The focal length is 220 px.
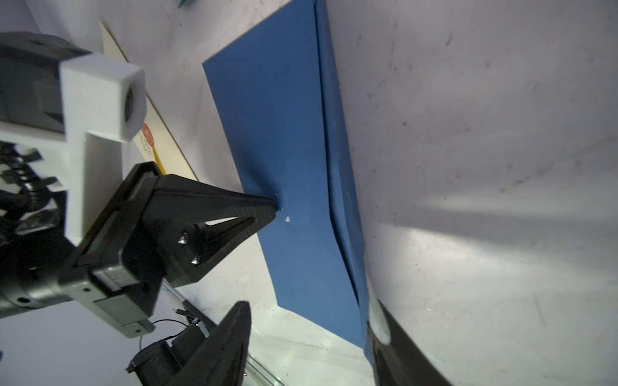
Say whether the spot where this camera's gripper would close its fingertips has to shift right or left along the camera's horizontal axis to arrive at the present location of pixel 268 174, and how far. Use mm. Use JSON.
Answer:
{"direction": "left", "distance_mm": 28}

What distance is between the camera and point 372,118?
4.10 inches

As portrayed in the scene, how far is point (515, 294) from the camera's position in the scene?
0.095m

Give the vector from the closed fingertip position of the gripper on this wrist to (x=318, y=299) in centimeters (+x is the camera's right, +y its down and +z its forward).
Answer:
(1.1, 3.7, 8.7)

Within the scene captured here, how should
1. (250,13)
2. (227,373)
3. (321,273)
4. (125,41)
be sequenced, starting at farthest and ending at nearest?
(125,41) > (321,273) > (250,13) > (227,373)

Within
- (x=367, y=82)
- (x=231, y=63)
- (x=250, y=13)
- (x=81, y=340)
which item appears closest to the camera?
(x=367, y=82)

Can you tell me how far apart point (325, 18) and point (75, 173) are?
137mm

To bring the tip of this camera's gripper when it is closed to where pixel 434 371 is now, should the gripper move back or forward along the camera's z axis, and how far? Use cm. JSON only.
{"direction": "back", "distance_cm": 3.6}

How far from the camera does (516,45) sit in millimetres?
69

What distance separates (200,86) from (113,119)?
9.4 centimetres

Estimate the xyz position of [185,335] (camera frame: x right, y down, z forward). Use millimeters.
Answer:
(-252, 290, 457)

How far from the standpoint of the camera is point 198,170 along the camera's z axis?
0.779 feet

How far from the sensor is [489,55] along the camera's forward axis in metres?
0.074

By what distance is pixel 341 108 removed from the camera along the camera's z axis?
4.38 inches

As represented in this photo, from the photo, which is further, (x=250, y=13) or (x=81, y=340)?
(x=81, y=340)

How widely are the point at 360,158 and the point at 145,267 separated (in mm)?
135

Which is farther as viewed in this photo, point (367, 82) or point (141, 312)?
point (141, 312)

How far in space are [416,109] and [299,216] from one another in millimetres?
98

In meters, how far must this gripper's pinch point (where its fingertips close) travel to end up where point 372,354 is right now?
0.030

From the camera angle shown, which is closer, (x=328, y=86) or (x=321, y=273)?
(x=328, y=86)

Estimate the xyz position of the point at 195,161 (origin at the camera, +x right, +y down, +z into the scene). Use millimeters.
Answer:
(-118, -27, 234)

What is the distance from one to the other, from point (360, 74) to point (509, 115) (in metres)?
0.059

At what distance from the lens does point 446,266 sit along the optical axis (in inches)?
4.31

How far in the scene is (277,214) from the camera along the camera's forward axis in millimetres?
174

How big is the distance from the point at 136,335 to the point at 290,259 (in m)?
0.110

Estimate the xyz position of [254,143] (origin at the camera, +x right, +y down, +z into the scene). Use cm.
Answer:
(-3.8, -3.1, 16.1)

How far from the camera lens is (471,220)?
3.75 inches
